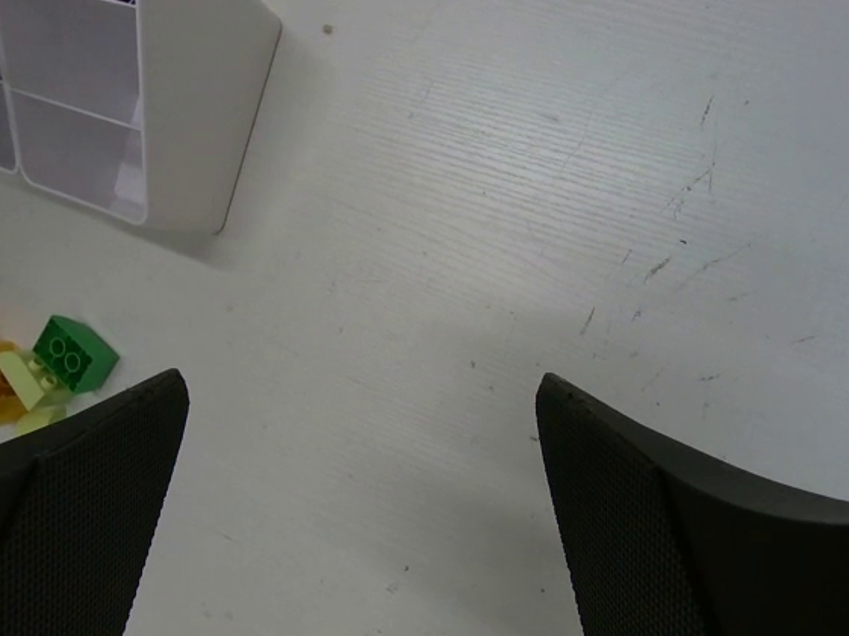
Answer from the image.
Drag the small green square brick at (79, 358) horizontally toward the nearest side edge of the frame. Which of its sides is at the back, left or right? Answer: right
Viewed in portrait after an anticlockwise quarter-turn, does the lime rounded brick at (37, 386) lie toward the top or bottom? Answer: bottom
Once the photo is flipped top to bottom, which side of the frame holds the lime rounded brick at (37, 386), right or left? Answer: left
